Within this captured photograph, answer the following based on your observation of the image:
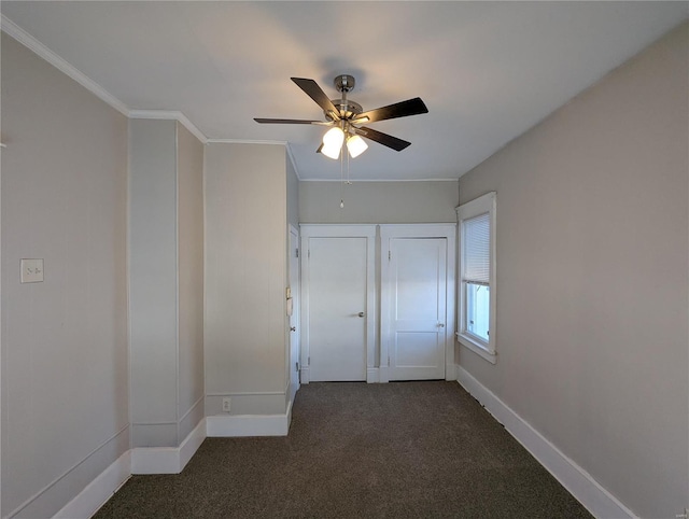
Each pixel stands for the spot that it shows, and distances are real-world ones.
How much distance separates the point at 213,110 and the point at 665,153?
2.60 meters

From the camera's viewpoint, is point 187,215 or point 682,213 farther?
point 187,215

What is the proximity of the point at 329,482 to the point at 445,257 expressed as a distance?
2.76 meters

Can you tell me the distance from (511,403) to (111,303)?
324cm

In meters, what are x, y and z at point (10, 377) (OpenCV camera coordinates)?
(-1.54, 0.54, 1.39)

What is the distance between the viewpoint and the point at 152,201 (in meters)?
2.16

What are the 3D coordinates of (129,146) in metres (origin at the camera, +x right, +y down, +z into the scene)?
(-1.53, -0.80, 2.15)

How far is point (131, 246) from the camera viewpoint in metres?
2.14

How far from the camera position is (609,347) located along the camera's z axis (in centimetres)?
171

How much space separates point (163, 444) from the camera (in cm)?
217

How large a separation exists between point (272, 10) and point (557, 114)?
1.98 meters

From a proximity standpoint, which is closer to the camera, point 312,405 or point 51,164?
point 51,164

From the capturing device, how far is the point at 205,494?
1.97 m

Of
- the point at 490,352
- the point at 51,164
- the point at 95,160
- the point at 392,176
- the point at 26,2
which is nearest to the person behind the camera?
the point at 26,2

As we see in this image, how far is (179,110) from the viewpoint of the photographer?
214cm

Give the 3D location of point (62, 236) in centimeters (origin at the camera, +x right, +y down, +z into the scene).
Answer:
(-155, -13, 165)

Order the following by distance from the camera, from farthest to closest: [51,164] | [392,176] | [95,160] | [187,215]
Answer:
[392,176] → [187,215] → [95,160] → [51,164]

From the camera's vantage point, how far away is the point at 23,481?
144 centimetres

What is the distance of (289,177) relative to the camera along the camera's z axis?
293 cm

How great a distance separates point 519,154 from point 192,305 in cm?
299

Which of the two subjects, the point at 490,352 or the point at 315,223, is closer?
the point at 490,352

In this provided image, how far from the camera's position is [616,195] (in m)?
1.68

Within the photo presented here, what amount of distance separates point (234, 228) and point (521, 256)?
8.12 ft
